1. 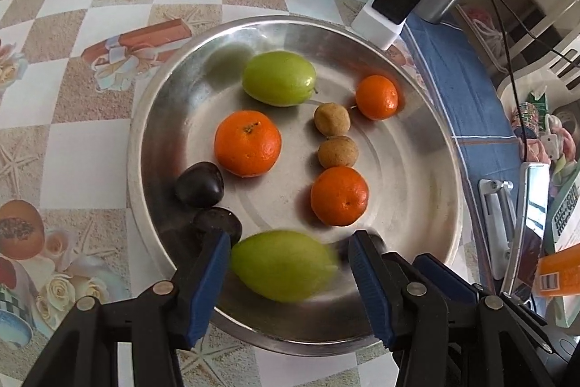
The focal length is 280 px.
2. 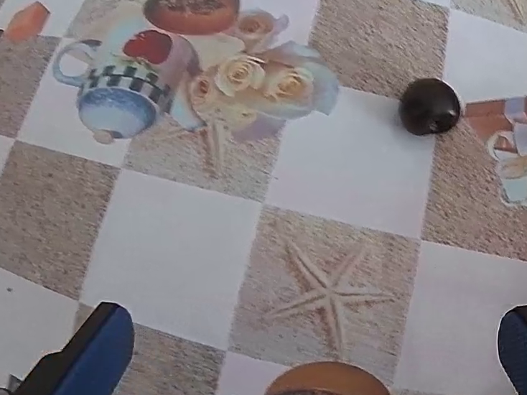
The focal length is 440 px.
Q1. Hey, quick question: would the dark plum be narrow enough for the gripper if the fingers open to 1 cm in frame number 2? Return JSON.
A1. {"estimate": false}

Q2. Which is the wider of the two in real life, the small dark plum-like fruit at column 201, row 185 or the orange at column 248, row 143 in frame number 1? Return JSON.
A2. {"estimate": "orange"}

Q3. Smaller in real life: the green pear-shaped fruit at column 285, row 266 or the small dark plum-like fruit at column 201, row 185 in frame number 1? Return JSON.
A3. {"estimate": "small dark plum-like fruit"}

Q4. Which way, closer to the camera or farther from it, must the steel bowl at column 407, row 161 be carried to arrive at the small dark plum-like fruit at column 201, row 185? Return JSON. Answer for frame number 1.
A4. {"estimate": "closer"}

